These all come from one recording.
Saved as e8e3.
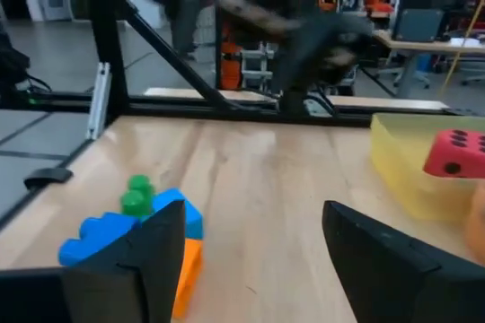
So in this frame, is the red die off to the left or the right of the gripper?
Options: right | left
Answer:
right
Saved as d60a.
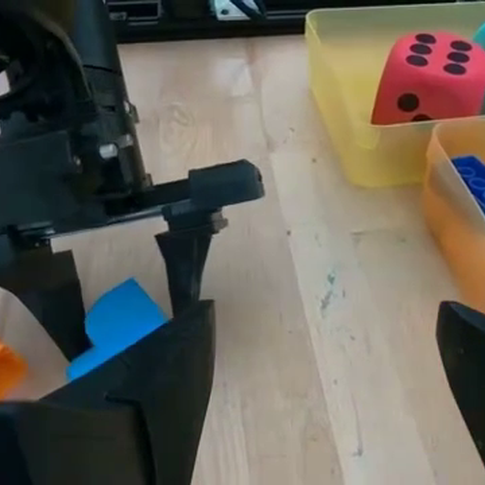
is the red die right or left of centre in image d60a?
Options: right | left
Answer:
right
